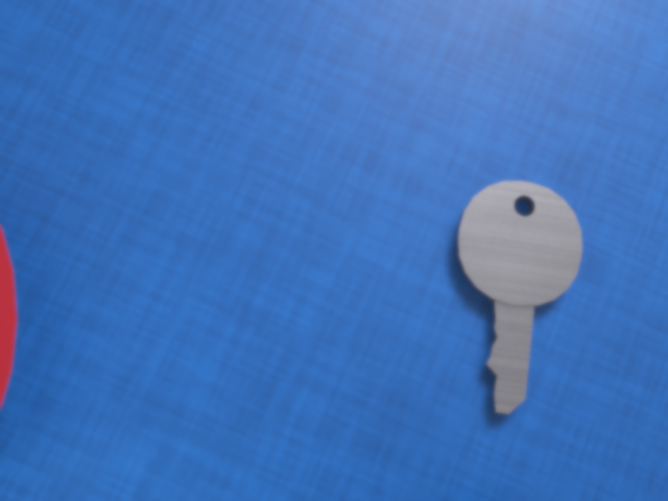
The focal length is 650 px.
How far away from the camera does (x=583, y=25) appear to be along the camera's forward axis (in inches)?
5.11

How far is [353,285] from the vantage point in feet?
0.39

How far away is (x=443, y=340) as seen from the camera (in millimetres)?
118

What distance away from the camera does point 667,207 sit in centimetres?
12.5

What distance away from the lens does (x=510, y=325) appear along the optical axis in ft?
0.38

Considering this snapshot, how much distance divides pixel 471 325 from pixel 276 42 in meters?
0.07

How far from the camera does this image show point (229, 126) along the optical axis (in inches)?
4.77

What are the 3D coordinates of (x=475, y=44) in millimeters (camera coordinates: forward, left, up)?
(127, -28, 40)

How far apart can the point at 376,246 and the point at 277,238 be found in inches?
0.72

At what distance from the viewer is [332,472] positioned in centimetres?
11.2

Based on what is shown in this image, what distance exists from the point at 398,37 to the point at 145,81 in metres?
0.05

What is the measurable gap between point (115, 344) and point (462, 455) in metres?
0.06

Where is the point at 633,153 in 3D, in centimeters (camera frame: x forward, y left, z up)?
(12.6, -5.8, 1.9)

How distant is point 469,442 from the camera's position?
11.5 cm
